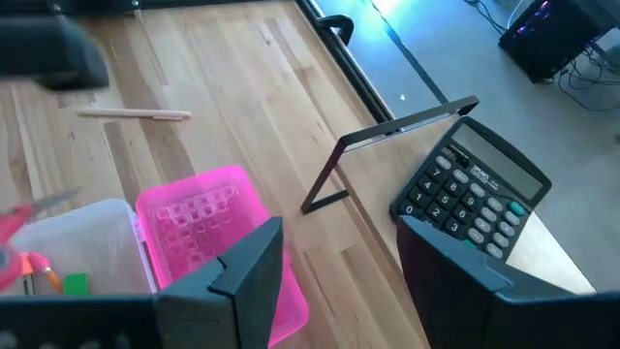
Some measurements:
**Question:** Express the small green eraser's location in a fingertip-centered frame whose axes match the camera (x forward, y right, z up). Units: cm.
**Answer:** (21.5, -25.9, -9.0)

